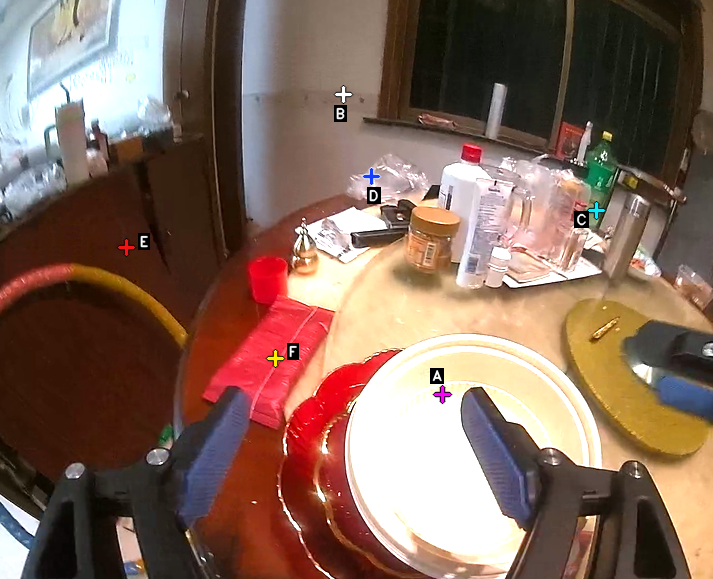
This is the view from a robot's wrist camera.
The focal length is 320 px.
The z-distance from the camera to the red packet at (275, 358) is 320 millimetres.
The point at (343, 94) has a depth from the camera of 1410 millimetres.
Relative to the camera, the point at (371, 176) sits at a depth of 698 millimetres.
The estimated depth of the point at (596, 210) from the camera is 764 millimetres.
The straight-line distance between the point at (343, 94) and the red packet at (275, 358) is 1513 millimetres.
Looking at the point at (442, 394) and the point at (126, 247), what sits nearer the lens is the point at (442, 394).
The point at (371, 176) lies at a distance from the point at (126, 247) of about 805 millimetres.
